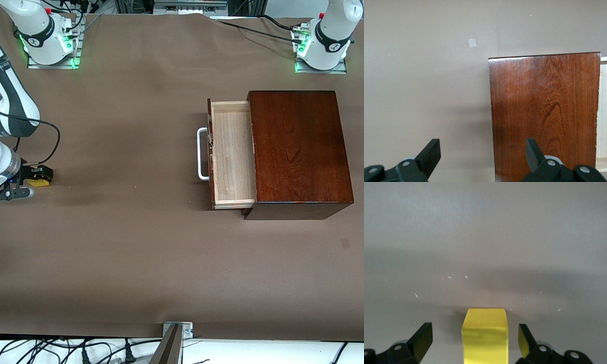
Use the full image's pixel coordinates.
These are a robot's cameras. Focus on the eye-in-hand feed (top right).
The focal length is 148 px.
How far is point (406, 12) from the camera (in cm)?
52.6
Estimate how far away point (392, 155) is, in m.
0.608
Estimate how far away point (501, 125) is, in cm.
36.0
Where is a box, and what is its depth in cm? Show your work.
Position in the image: (544, 114)
Edges: (492, 120), (596, 114)
Apparent span = √((596 - 492)² + (120 - 114)²) = 104 px
Real span ≈ 25.3 cm
Distance = focal length × real span / apparent span = 148 × 25.3 / 104 = 36.0 cm
